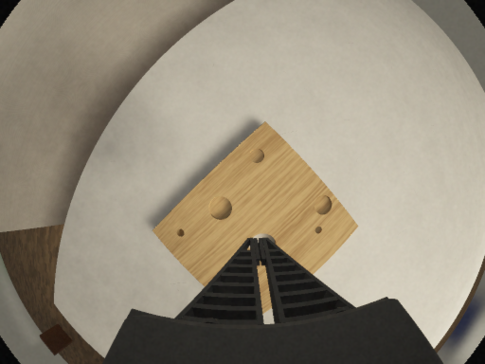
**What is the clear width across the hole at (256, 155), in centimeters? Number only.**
1.4

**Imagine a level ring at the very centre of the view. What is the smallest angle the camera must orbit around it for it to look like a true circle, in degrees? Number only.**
4

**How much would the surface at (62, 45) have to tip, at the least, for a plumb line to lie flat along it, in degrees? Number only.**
0

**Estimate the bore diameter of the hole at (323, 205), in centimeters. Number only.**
2.0

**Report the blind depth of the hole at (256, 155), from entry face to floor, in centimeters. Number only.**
0.3

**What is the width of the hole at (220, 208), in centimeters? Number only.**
2.3

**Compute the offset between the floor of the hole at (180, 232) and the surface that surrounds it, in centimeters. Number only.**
0.7

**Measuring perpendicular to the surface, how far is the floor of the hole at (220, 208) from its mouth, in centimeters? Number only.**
0.5

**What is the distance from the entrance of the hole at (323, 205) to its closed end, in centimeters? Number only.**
0.4

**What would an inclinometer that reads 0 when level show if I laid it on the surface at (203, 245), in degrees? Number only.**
0

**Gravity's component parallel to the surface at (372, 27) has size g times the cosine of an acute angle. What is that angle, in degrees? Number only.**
90

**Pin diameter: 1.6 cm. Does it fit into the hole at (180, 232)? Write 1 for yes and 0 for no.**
0

